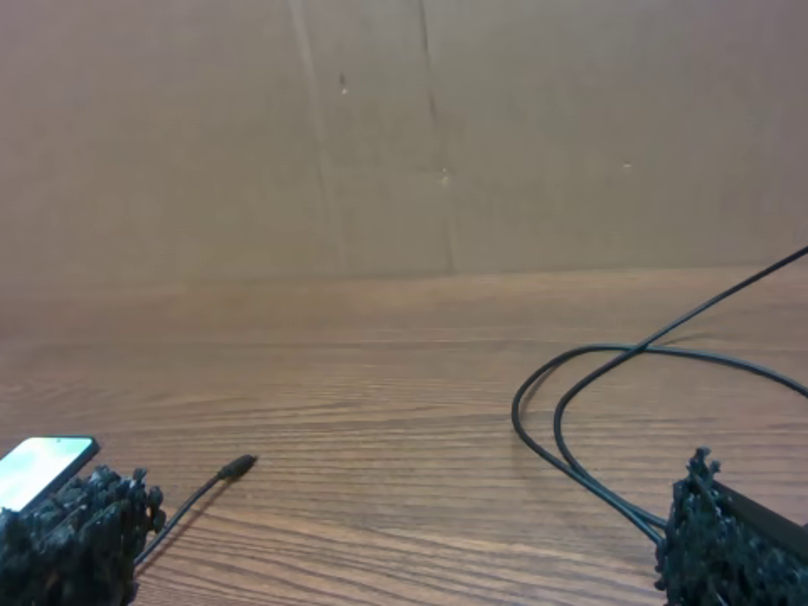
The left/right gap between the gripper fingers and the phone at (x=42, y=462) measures 29.1 cm left.
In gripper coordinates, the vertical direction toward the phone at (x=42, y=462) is down.
